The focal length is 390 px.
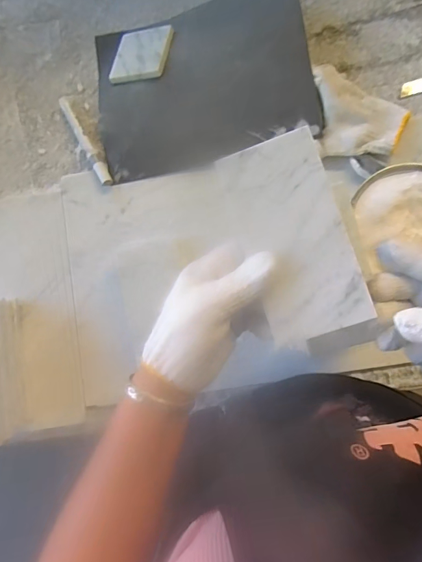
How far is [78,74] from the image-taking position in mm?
543

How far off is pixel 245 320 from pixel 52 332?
0.29 m

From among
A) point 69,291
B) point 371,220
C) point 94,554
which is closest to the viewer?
point 94,554

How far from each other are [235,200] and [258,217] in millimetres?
22

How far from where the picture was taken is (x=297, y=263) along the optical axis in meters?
0.30

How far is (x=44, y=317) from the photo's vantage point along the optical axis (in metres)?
0.50

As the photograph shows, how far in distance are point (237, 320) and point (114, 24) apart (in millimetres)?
471

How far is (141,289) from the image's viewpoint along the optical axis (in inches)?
18.79

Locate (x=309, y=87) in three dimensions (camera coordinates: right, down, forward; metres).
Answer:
(0.121, -0.239, 0.482)

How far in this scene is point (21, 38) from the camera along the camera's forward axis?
55.2cm

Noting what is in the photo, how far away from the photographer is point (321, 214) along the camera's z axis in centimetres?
29.2

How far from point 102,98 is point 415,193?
1.353ft

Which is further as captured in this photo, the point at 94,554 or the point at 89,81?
the point at 89,81

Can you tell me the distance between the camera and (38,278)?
511 mm

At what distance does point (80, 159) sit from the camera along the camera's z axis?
52.5 cm

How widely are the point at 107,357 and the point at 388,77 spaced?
1.700ft

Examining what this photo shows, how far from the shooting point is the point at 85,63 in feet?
1.79

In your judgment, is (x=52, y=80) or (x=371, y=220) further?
(x=52, y=80)

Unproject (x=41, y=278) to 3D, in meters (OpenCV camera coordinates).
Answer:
(-0.221, -0.003, 0.511)

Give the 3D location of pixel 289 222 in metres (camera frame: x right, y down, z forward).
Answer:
(0.060, -0.045, 0.296)

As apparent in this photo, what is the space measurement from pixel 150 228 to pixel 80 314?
144mm

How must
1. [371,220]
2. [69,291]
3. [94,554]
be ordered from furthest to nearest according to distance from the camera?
1. [69,291]
2. [371,220]
3. [94,554]

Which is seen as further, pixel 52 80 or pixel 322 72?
pixel 52 80
